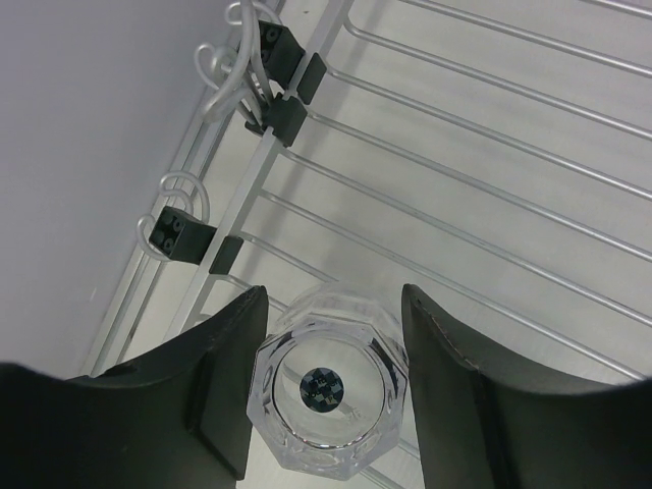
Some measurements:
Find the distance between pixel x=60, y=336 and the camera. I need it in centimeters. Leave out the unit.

27.7

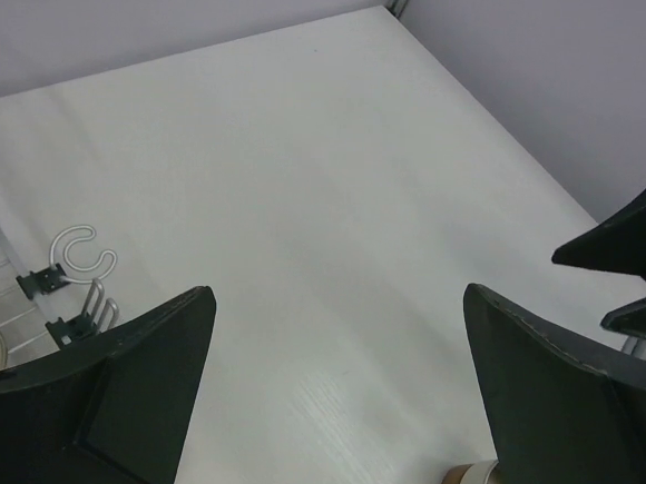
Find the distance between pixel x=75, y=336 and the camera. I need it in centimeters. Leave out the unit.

33.1

